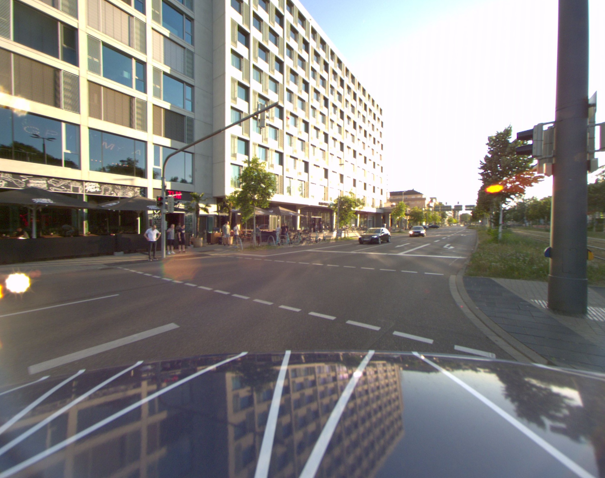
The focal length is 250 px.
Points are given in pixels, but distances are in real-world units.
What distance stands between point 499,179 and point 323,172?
80.5 ft

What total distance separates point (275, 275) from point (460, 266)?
23.3ft

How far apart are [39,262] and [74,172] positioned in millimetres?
7526

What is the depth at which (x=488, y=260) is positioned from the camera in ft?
32.4

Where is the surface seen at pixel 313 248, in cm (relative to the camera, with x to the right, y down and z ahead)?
(76, 72, 1880)

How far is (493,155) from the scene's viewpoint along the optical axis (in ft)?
55.3

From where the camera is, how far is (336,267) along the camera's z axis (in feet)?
33.1

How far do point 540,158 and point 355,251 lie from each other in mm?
12471

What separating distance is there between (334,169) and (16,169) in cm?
3609

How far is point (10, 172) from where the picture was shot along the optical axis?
12.9 meters

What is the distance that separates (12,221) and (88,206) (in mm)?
5607

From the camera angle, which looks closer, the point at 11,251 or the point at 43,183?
the point at 11,251

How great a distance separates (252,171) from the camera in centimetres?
1733

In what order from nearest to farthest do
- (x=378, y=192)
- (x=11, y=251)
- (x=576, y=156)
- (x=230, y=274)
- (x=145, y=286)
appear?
(x=576, y=156)
(x=145, y=286)
(x=230, y=274)
(x=11, y=251)
(x=378, y=192)

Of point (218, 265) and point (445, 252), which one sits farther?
point (445, 252)

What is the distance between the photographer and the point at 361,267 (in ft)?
33.1

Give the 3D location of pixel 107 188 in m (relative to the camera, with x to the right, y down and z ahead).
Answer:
(-14.18, -3.66, 16.96)

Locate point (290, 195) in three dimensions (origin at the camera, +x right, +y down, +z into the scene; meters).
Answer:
(-1.73, -5.76, 32.31)

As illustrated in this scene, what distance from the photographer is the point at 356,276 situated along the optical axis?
8163 mm

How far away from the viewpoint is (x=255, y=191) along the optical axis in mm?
16521

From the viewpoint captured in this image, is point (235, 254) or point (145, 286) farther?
point (235, 254)

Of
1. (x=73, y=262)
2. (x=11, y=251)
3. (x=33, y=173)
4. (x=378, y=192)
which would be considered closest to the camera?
(x=11, y=251)

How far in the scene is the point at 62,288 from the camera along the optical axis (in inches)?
274
